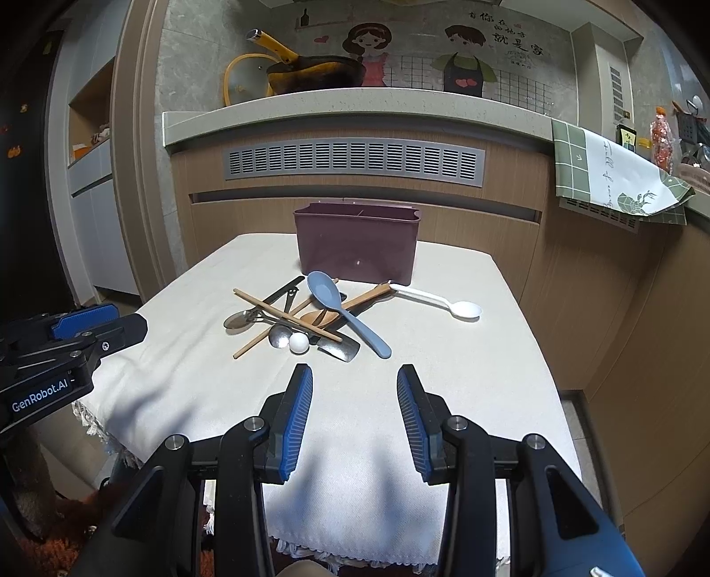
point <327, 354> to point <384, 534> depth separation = 15 centimetres
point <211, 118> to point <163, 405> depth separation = 27 centimetres
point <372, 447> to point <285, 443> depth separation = 12 centimetres
